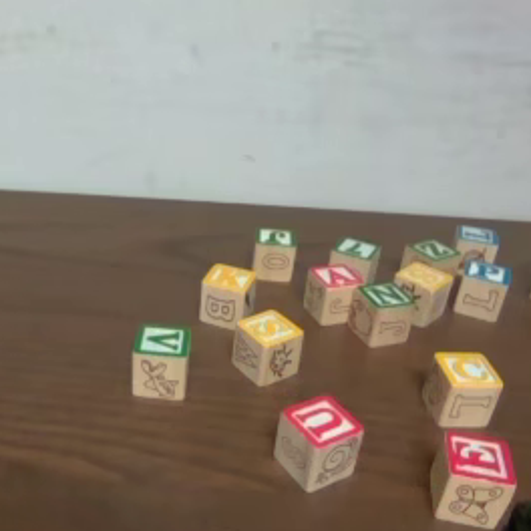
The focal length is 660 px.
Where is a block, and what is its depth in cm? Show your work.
Location: (320, 429)
Endpoints: (275, 458), (360, 426)
Size in pixels = √((360 - 275)² + (458 - 426)²) = 91 px
True size ≈ 4.6 cm
Distance = focal length · true size / size in pixels = 660 · 4.6 / 91 = 33.4 cm
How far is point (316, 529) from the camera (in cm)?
30.2
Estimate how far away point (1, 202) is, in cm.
60.7
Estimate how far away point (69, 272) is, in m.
0.50
